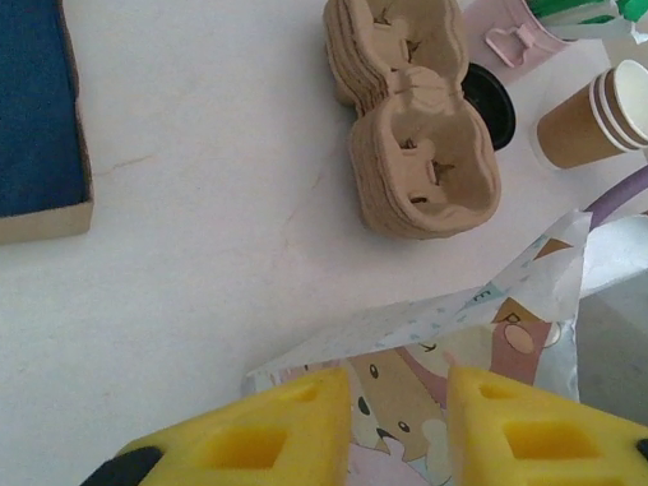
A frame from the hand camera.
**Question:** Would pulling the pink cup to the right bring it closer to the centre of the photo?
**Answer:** no

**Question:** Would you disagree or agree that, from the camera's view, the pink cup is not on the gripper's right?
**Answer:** disagree

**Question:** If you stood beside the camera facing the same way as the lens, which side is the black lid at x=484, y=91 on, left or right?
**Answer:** right

